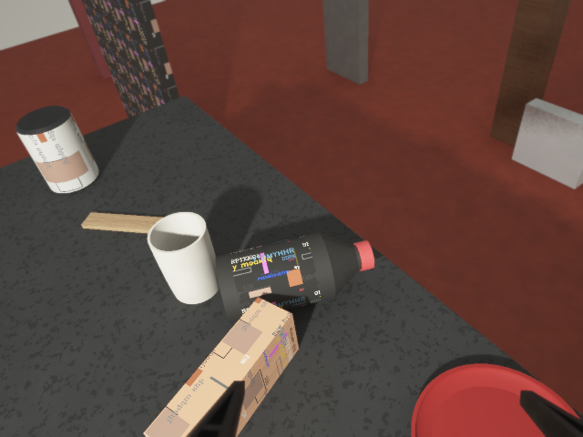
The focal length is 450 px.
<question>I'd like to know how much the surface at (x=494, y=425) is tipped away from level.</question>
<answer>about 0 degrees</answer>
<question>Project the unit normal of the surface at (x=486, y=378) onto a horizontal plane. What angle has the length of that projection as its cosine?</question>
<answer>about 66 degrees</answer>
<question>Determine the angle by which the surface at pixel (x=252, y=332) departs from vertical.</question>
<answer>about 90 degrees</answer>
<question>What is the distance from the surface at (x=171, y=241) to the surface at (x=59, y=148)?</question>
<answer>about 26 cm</answer>
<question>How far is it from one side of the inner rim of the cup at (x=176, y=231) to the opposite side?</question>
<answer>about 5 cm</answer>
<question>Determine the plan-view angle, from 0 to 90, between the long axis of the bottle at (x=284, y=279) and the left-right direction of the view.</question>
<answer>about 12 degrees</answer>
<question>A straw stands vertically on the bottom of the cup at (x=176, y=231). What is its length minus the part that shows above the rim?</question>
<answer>about 8 cm</answer>
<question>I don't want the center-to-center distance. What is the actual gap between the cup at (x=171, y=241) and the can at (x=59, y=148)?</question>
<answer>about 25 cm</answer>
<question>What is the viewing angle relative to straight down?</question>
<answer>about 48 degrees</answer>
